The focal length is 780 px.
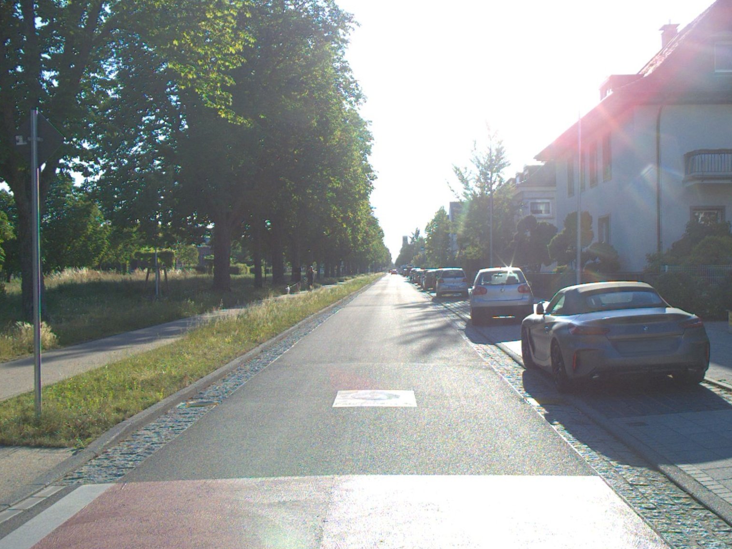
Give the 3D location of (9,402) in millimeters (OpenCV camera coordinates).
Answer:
(-4066, 1394, 9079)

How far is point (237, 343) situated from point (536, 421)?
9286 mm

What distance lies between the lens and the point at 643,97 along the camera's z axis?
1160 inches

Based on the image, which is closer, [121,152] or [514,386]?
[514,386]

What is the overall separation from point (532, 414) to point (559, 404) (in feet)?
2.53

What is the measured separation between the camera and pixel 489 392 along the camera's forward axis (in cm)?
1000

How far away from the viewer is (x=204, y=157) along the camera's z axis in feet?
126

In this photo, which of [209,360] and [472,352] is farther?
[472,352]

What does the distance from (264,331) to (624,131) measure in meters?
20.3

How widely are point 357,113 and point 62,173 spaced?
46355 mm

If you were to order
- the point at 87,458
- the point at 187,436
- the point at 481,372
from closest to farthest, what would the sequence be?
the point at 87,458 < the point at 187,436 < the point at 481,372

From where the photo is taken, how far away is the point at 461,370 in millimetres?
12089

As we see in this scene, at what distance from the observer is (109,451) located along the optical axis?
23.5 feet

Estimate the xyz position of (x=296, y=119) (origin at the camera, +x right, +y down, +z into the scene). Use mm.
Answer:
(-3234, -6884, 36338)

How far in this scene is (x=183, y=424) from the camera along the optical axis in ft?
27.2

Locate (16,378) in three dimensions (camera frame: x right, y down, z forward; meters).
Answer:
(-4.91, 1.39, 11.18)

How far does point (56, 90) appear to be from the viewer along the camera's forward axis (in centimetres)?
1860

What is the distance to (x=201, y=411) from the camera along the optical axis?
899 centimetres

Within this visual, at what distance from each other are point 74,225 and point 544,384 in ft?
250

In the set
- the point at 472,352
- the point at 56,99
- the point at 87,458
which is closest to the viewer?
the point at 87,458

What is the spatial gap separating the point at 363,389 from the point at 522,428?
2.87 m

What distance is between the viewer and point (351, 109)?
215ft

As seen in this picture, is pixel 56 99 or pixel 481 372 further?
pixel 56 99
